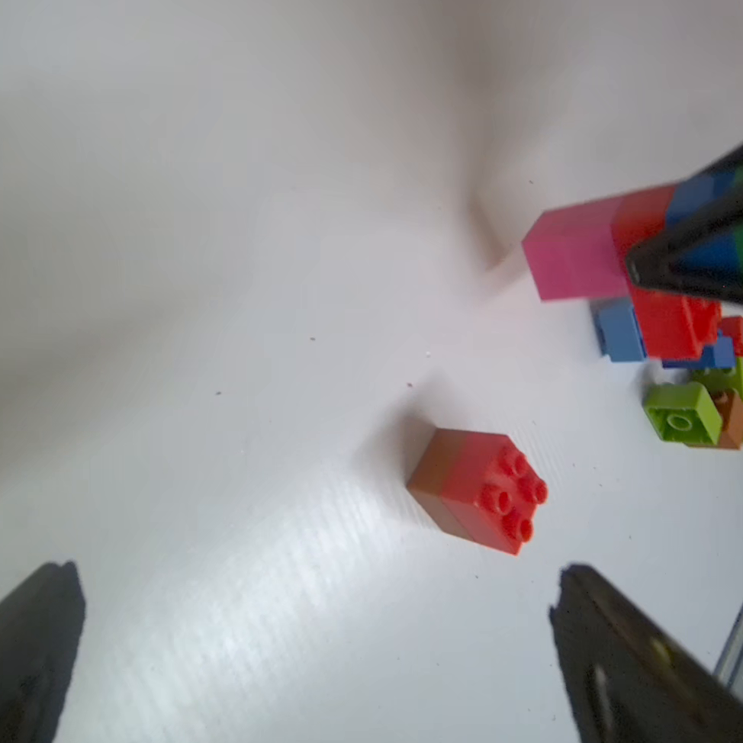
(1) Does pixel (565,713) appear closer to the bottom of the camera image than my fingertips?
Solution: yes
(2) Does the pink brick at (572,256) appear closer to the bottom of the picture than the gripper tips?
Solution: no
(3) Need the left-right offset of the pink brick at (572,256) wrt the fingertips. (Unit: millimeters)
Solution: right: 117 mm
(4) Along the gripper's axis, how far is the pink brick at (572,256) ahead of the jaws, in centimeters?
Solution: approximately 15.7 cm
